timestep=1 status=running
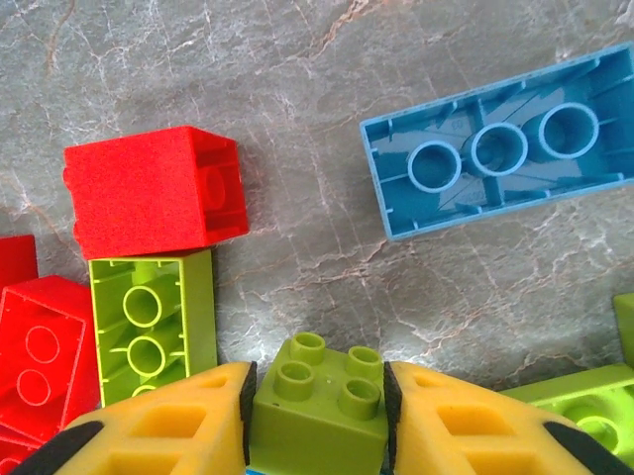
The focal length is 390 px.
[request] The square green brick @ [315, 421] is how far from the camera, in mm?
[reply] Depth: 84mm.
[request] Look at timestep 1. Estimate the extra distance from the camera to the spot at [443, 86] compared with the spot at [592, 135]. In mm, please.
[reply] Around 25mm deeper.
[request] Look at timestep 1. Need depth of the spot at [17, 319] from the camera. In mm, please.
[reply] 127mm or so.
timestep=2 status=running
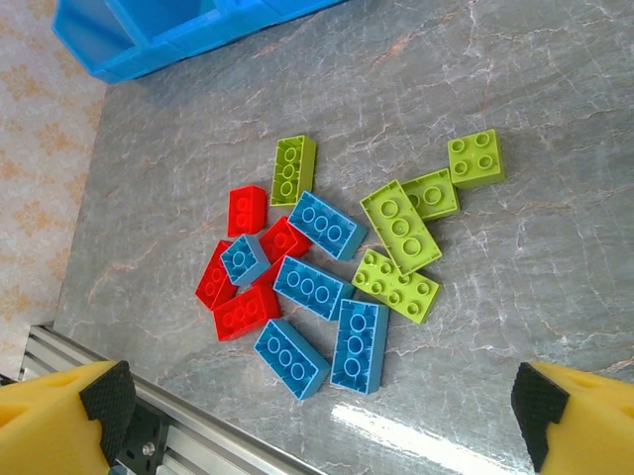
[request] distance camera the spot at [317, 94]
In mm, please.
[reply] It's about 376mm away.
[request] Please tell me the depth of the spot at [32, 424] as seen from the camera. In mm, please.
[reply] It's about 63mm away.
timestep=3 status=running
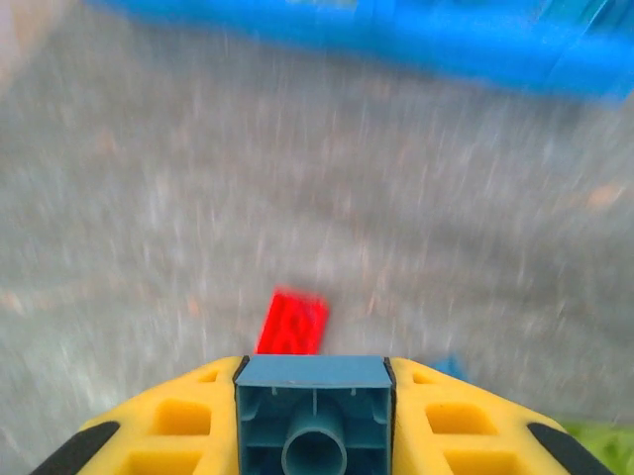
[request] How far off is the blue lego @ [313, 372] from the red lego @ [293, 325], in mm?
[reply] I'd say 150mm.
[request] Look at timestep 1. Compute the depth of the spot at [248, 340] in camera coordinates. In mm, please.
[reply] Estimated at 136mm.
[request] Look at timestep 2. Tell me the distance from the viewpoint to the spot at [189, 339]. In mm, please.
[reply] 420mm.
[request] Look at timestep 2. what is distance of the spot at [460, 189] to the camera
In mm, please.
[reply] Maybe 280mm.
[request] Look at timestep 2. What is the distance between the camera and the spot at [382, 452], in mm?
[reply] About 280mm.
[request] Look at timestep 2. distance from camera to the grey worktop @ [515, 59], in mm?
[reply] I'd estimate 274mm.
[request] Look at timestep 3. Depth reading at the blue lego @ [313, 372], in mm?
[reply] 77mm or so.
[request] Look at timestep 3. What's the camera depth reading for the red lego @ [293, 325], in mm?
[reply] About 225mm from the camera.
